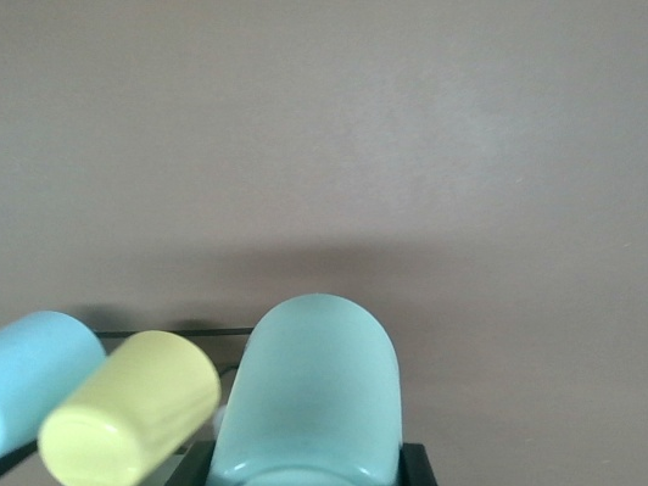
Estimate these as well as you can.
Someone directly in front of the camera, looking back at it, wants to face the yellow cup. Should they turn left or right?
right
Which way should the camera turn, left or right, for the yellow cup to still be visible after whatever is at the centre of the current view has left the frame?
left
